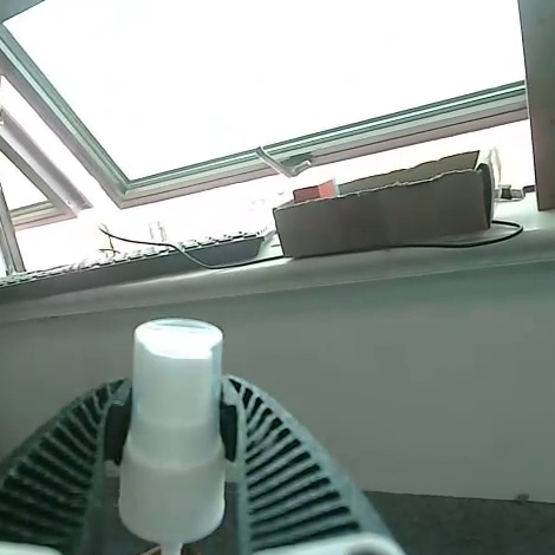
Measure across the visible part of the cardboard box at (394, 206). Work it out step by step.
Physical span ≈ 18.0 cm
Opposite edges: (278, 230), (492, 187)
Apparent span = √((492 − 278)² + (230 − 187)²) = 218 px
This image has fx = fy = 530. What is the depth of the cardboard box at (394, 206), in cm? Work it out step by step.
Distance from the camera = focal length × physical span / apparent span = 530 × 18.0 / 218 = 43.8 cm
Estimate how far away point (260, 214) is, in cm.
100.9
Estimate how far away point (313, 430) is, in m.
0.587
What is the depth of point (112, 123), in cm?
98.3
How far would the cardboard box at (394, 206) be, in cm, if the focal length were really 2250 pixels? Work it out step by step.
Distance from the camera = focal length × physical span / apparent span = 2250 × 18.0 / 218 = 185.8 cm
